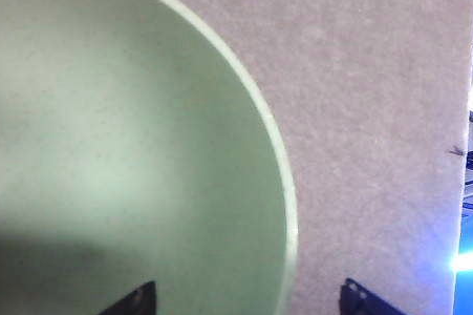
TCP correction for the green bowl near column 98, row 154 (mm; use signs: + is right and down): [-64, -19]
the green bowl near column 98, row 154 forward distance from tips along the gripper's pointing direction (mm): 79
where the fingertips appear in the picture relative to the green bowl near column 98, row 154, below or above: below
